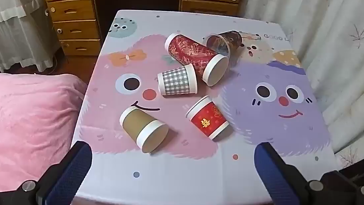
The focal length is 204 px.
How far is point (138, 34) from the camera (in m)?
0.78
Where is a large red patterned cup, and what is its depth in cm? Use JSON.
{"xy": [196, 58], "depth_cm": 57.6}
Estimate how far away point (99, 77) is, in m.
0.61
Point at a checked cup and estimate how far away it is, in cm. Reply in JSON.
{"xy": [178, 81], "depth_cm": 54.7}
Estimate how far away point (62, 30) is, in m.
1.61
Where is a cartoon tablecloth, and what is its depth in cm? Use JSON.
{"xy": [246, 181], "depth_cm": 44.4}
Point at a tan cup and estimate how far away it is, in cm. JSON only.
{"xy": [143, 129], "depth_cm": 43.7}
